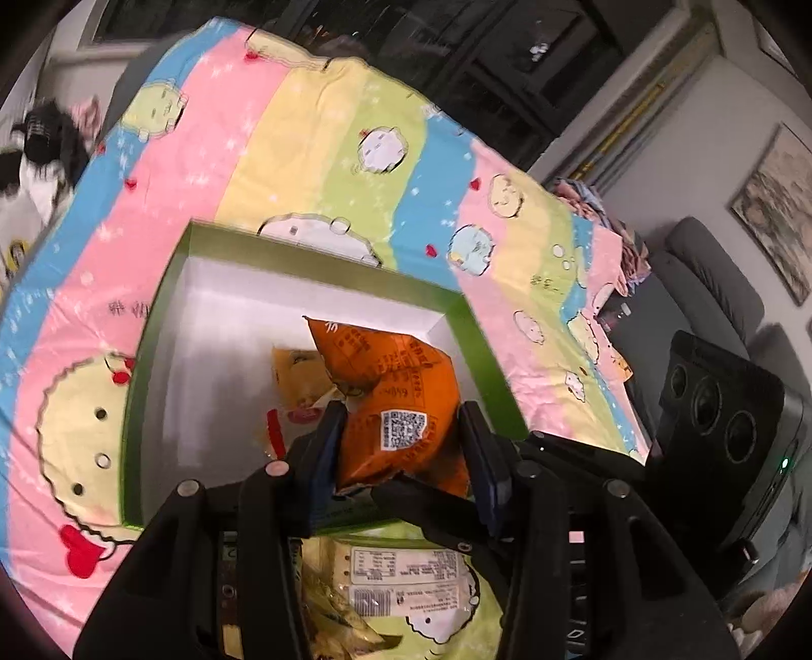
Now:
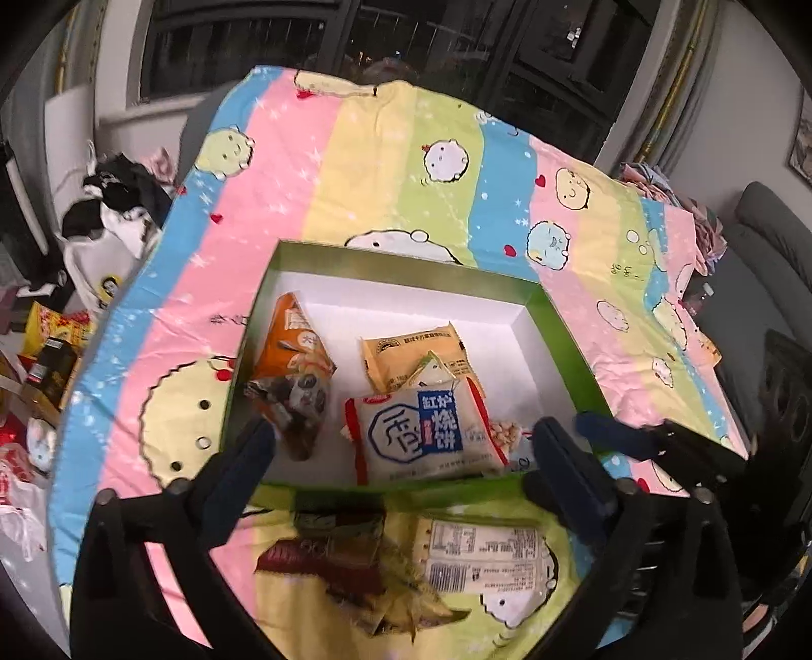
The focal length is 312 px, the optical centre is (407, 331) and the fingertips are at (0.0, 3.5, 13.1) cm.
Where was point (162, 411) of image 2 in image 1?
[59, 420]
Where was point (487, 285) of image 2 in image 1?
[407, 290]
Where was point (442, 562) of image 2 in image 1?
[364, 588]
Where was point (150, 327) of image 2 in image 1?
[47, 313]
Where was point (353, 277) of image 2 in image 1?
[266, 268]
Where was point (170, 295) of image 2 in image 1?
[71, 274]
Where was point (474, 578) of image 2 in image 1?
[399, 601]
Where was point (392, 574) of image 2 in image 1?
[319, 610]
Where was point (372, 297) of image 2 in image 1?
[285, 293]
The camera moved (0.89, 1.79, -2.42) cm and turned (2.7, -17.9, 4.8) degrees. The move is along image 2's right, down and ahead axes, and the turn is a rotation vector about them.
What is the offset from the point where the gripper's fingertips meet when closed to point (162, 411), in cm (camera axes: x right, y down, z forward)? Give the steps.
Same point in image 1: (59, 420)
Lens distortion: too large to triangulate
Depth by eye ≈ 17.0 cm
Right of the camera ≈ -17.9 cm
Down from the camera ≈ 5.8 cm
From the fingertips = (right, down, depth) - fingertips = (-17.9, 5.8, 17.0) - (0.0, 3.5, 13.1) = (-17.9, 2.3, 3.9) cm
Between the fingers? no
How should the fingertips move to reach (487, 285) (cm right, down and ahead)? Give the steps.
Same point in image 1: (407, 290)
Lens distortion: too large to triangulate
Depth by eye ≈ 30.6 cm
Right of the camera ≈ 8.1 cm
Down from the camera ≈ -4.7 cm
From the fingertips = (right, down, depth) - fingertips = (8.1, -4.7, 30.6) - (0.0, 3.5, 13.1) = (8.1, -8.2, 17.5) cm
Between the fingers? no
